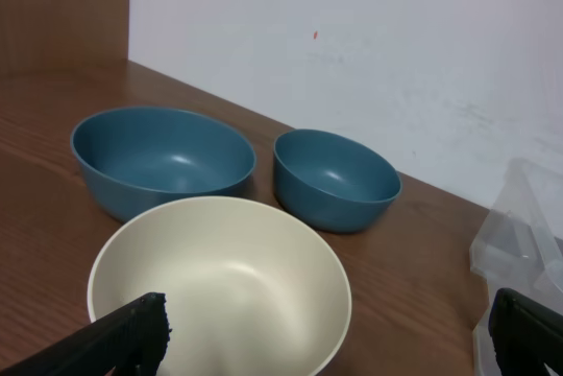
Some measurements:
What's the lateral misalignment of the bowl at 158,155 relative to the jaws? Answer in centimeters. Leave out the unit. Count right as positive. -19.8
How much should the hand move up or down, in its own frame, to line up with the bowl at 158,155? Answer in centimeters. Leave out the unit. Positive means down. 7.1
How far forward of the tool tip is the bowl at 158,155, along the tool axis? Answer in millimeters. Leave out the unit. 314
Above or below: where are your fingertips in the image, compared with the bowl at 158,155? below
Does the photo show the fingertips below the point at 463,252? yes
